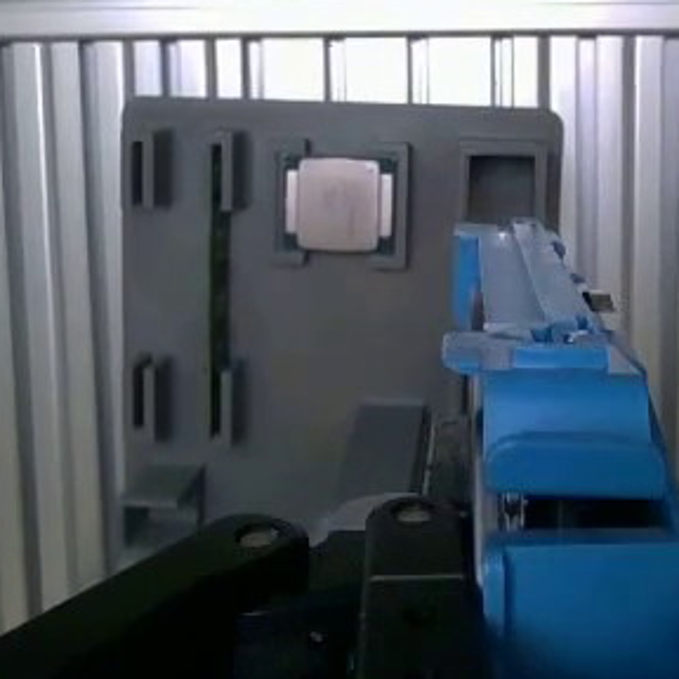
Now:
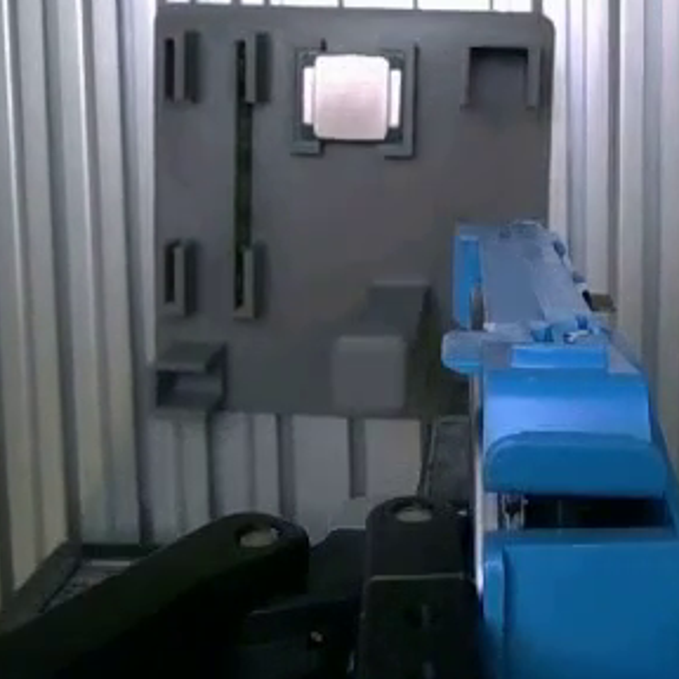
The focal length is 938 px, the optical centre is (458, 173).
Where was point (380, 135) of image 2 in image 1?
[370, 245]
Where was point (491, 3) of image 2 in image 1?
[493, 96]
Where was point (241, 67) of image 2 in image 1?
[217, 171]
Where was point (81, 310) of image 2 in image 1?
[44, 429]
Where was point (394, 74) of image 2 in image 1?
[386, 178]
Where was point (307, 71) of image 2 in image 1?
[290, 175]
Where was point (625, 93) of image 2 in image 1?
[641, 194]
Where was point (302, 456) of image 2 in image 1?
hidden
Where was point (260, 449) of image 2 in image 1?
hidden
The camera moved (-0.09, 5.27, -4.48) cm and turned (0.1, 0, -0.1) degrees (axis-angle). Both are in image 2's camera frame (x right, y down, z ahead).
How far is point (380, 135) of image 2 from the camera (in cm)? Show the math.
In image 1: (370, 245)
Lens distortion: small
Without the rotation = (370, 245) rotated by (-0.1, 0, 0.1) degrees = (370, 246)
Disparity in y = 246 − 135 = 111 px
Pixels from centre = 246 − 173 = 73 px
Depth = (focal length × move down − pixels from centre × move ahead) ÷ disparity = (938 × 5.27 − 73 × (-4.48)) ÷ 111 = (4943.26 − (-327.04)) ÷ 111 = 5270.3 ÷ 111 = 47.5 cm
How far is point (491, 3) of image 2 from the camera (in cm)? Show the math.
In image 1: (493, 96)
Lens distortion: small
Without the rotation = (493, 96) rotated by (-0.1, 0, 0.1) degrees = (493, 98)
Disparity in y = 98 − 3 = 95 px
Pixels from centre = 98 − 173 = -75 px
Depth = (focal length × move down − pixels from centre × move ahead) ÷ disparity = (938 × 5.27 − (-75) × (-4.48)) ÷ 95 = (4943.26 − 336) ÷ 95 = 4607.26 ÷ 95 = 48.5 cm
